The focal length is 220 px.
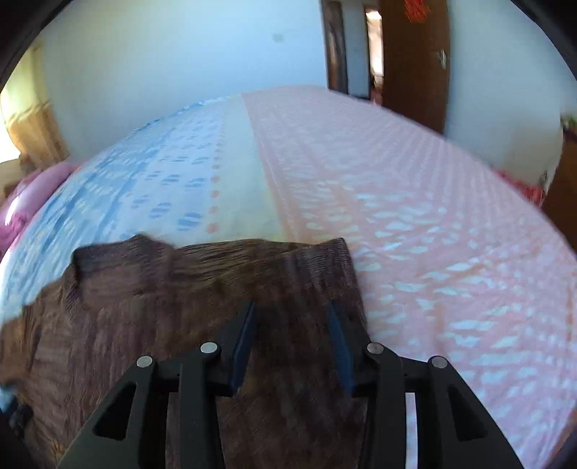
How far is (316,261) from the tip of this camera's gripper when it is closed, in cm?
3.3

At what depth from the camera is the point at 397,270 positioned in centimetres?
13.6

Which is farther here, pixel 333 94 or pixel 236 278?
pixel 333 94

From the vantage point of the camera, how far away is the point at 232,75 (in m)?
1.463

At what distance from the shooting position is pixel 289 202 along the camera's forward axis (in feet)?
0.666

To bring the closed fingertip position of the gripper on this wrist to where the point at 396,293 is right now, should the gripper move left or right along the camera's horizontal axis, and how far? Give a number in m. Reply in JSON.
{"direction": "right", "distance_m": 0.064}

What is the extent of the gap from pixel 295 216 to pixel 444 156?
0.256m

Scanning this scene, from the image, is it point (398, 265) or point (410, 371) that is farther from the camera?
point (398, 265)

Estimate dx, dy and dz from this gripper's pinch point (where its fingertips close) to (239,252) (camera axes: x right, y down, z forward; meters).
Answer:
(-0.037, -0.034, 0.022)

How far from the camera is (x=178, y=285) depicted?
13.8cm

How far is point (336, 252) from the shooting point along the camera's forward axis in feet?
0.455

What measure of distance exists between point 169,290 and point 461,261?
8.36 inches

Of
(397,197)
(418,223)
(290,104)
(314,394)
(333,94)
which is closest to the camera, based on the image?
(314,394)

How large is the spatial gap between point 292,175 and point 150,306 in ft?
0.623

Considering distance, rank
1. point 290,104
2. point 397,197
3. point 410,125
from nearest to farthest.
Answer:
point 397,197, point 410,125, point 290,104

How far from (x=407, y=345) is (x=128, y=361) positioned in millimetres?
171

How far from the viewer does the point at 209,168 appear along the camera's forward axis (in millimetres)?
278

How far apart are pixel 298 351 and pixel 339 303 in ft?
0.112

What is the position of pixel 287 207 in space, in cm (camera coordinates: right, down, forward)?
(-0.3, -3.7, 19.9)

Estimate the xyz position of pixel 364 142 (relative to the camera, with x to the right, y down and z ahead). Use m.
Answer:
(0.106, -0.154, 0.283)

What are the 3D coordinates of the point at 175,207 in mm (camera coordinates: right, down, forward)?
(-131, -46, 223)

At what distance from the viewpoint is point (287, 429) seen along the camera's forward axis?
8.0 centimetres

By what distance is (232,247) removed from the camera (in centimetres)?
15.5

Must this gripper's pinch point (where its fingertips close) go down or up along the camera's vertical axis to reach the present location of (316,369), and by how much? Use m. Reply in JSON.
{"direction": "down", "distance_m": 0.023}

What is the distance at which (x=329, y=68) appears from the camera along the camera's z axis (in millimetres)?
1583

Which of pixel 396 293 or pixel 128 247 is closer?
pixel 396 293

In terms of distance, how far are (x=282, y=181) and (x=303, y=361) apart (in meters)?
0.184
